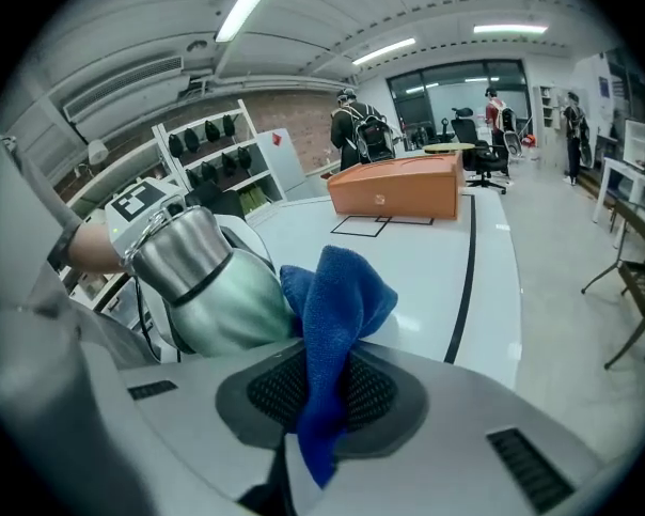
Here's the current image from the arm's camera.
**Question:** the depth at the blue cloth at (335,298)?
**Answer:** 9cm

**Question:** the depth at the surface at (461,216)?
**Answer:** 19cm

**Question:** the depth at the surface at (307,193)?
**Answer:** 237cm

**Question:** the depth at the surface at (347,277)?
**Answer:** 9cm

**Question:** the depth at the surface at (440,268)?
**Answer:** 14cm

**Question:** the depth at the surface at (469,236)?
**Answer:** 16cm

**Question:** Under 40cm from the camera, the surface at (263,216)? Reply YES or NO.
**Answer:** NO

